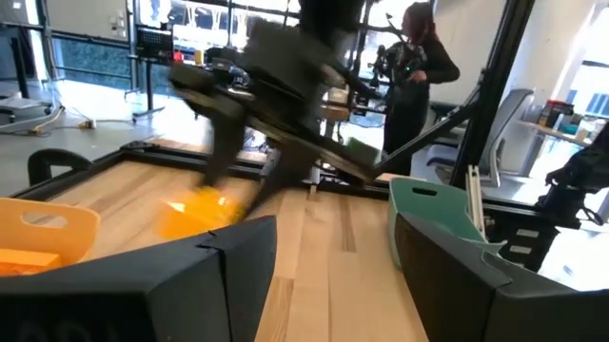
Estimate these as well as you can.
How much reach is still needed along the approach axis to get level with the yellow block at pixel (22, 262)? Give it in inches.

6.5 inches

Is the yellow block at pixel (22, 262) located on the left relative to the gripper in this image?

yes

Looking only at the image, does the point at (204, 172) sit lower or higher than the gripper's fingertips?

higher

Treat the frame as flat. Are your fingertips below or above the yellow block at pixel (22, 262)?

above

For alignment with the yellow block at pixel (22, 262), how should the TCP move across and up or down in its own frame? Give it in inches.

11.9 inches to the left / 5.4 inches down

